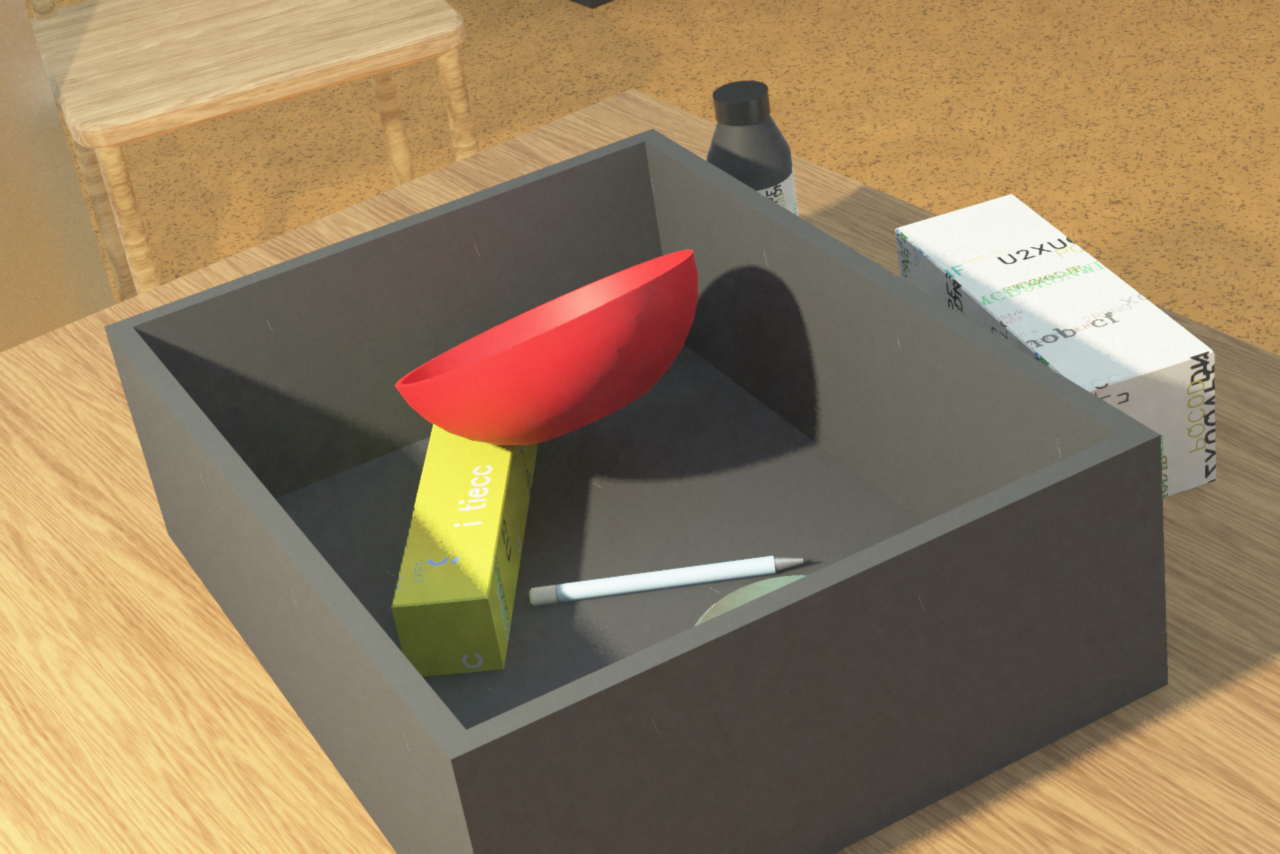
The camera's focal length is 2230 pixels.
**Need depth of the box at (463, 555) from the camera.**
98.5 centimetres

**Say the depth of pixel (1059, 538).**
84.1 centimetres

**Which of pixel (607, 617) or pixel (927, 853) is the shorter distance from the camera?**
pixel (927, 853)

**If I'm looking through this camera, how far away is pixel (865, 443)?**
104.8 centimetres

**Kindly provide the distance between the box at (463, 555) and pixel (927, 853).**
25.5 centimetres

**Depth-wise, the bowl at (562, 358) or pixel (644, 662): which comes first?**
pixel (644, 662)

